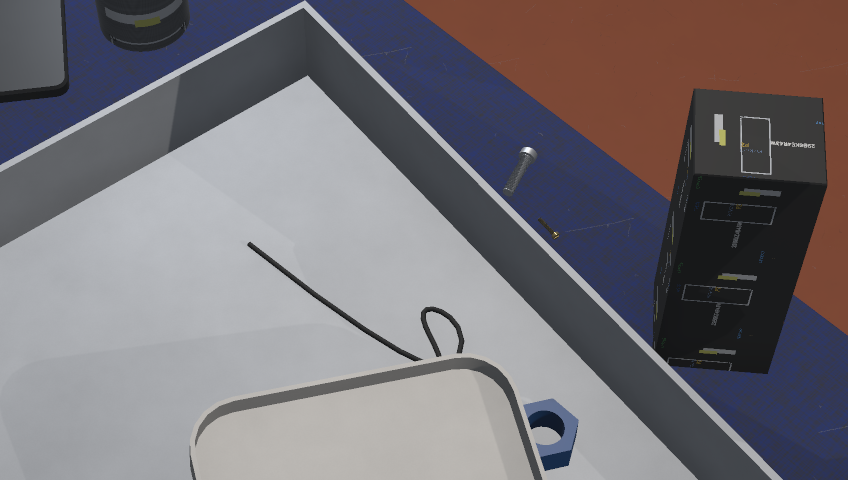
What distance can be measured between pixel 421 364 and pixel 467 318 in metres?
0.096

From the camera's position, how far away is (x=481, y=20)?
2.518 m

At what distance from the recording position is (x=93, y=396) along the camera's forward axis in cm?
115.3

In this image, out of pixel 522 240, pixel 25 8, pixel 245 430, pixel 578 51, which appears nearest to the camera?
pixel 245 430

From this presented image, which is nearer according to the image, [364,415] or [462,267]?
[364,415]

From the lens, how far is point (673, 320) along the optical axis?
44.54 inches

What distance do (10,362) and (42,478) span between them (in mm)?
91

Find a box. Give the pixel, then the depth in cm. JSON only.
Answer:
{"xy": [737, 228], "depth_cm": 104.8}

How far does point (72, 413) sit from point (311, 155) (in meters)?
0.257

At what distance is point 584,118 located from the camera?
7.923 ft

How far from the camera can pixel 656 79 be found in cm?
245.7

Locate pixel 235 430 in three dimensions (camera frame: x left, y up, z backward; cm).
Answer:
(11.4, -11.5, -108.3)

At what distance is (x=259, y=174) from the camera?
1.261 m

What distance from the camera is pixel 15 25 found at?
132.9 centimetres

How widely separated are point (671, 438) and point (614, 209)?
19.4 centimetres

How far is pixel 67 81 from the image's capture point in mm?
1301

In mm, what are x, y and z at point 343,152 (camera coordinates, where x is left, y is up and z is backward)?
(57, 62, -1274)

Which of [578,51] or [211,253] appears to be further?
[578,51]
